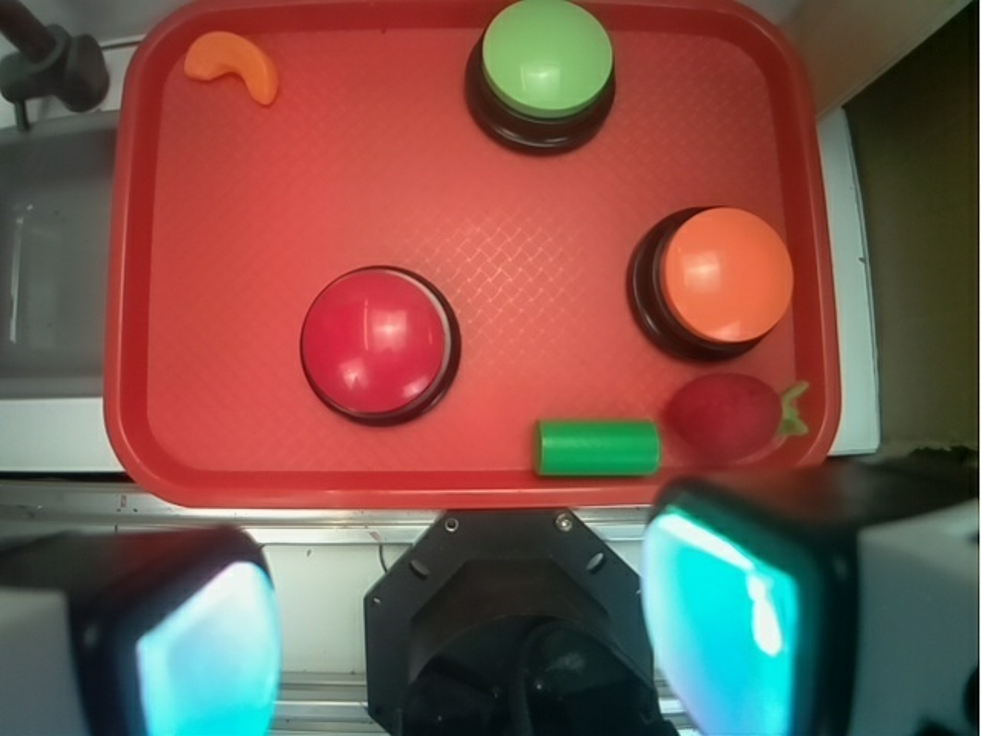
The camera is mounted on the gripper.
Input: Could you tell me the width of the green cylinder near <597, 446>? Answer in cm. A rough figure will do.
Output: 3
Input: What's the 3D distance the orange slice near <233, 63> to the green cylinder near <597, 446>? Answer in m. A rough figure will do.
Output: 0.30
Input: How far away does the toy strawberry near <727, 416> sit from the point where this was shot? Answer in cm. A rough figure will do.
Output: 26
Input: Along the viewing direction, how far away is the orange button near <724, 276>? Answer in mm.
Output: 253
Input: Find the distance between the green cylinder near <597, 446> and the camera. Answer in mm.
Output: 262
